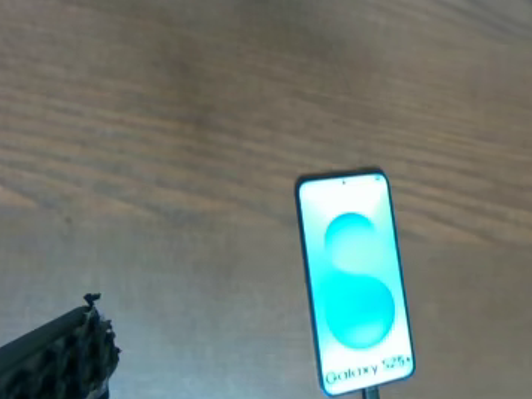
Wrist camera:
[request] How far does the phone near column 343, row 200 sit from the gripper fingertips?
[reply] 10.8 inches
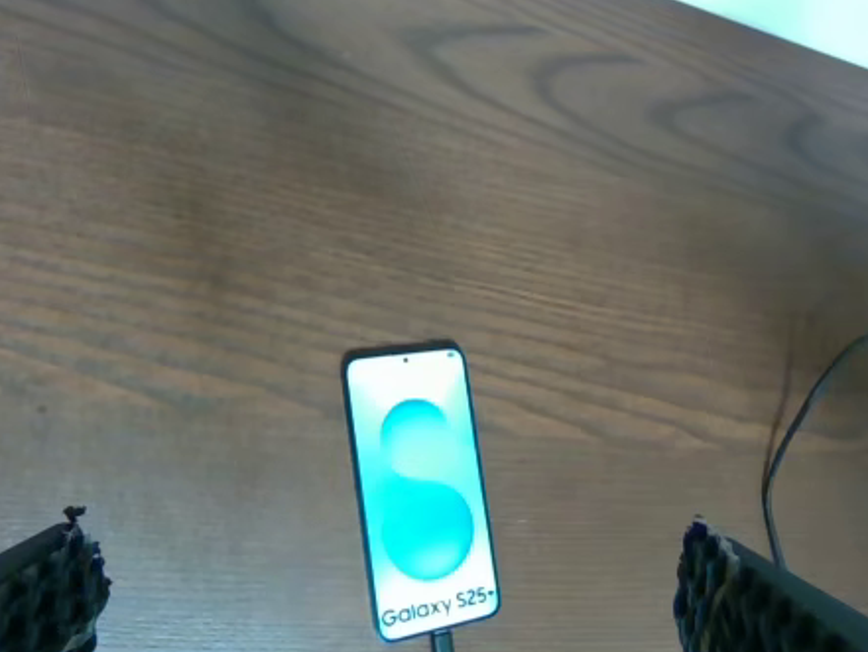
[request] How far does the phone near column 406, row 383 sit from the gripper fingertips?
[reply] 10.8 inches
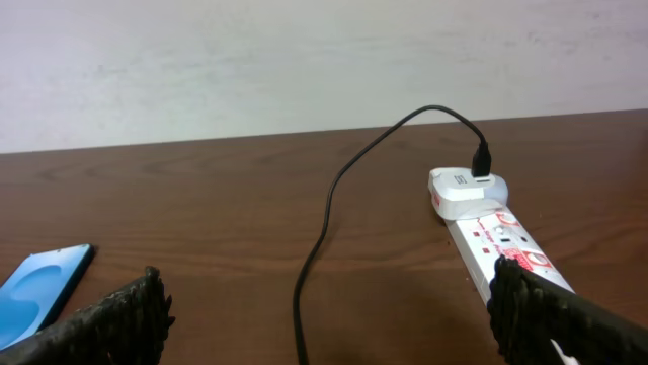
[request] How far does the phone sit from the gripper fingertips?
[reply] 14.7 inches
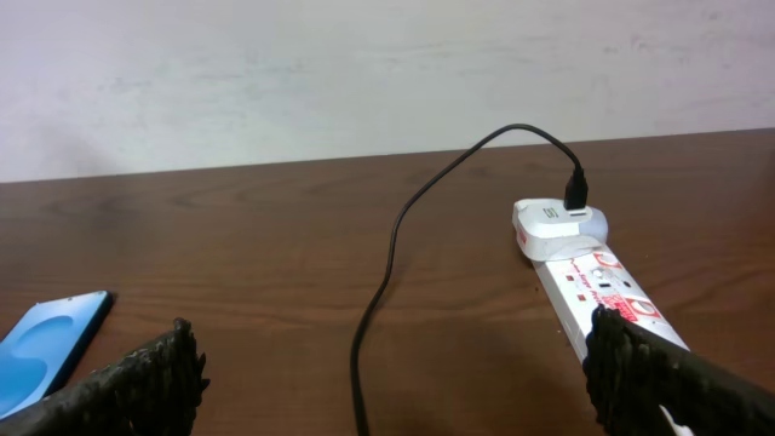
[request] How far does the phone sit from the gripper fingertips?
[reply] 14.7 inches
